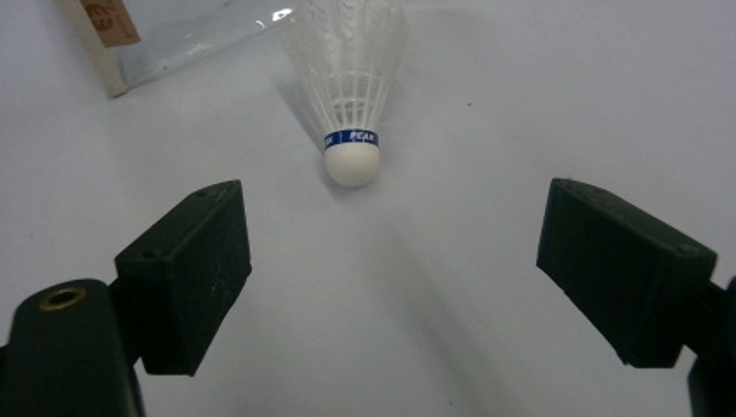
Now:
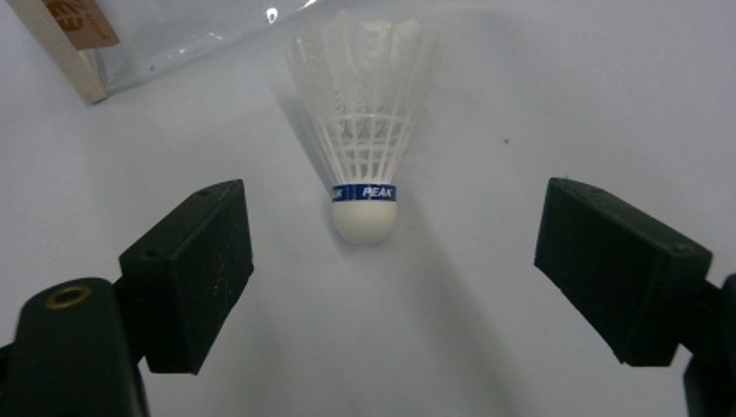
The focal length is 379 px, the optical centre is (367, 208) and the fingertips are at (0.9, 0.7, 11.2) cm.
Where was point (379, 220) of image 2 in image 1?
[364, 160]
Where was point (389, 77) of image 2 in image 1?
[366, 41]
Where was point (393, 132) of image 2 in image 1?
[372, 88]
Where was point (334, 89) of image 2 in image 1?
[321, 54]
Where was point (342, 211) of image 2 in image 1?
[333, 154]
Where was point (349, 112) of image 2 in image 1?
[335, 71]
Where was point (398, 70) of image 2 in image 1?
[372, 35]
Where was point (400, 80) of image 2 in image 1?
[375, 47]
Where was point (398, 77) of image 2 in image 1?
[373, 41]
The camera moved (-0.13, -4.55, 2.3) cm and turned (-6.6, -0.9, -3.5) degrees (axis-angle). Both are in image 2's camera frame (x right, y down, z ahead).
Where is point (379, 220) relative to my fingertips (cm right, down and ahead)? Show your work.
In image 1: (364, 160)
Lens distortion: small
Corrected for the turn = (364, 160) rotated by (6.6, 0.9, 3.5) degrees = (374, 115)
Parallax in y = 115 - 220 = -105 px
Pixels from centre = 115 - 208 = -93 px
Depth = (focal length · move down - pixels from centre · move ahead) / parallax = (379 · (-4.55) - (-93) · 2.3) / (-105) = (-1724.45 - (-213.9)) / (-105) = -1510.55 / (-105) = 14.4 cm
Right of the camera = (x - centre x) · depth / focal length = (379 - 367) · 14.4 / 379 = 0.5 cm
Down from the camera = (y - centre y) · depth / focal length = (220 - 208) · 14.4 / 379 = 0.5 cm
From the fingertips = (right, down, depth) - fingertips = (0.5, 0.5, 14.4) - (0.9, 0.7, 11.2) = (-0.4, -0.2, 3.2) cm
If I closed now, would that point be between the fingertips? no
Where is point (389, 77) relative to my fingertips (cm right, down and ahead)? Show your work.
In image 1: (366, 41)
Lens distortion: small
Corrected for the turn = (366, 41) rotated by (6.6, 0.9, 3.5) degrees = (384, -14)
Parallax in y = -14 - 77 = -91 px
Pixels from centre = -14 - 208 = -222 px
Depth = (focal length · move down - pixels from centre · move ahead) / parallax = (379 · (-4.55) - (-222) · 2.3) / (-91) = (-1724.45 - (-510.6)) / (-91) = -1213.85 / (-91) = 13.3 cm
Right of the camera = (x - centre x) · depth / focal length = (389 - 367) · 13.3 / 379 = 0.8 cm
Down from the camera = (y - centre y) · depth / focal length = (77 - 208) · 13.3 / 379 = -4.6 cm
From the fingertips = (right, down, depth) - fingertips = (0.8, -4.6, 13.3) - (0.9, 0.7, 11.2) = (-0.1, -5.3, 2.1) cm
If I closed now, would that point be between the fingertips? no
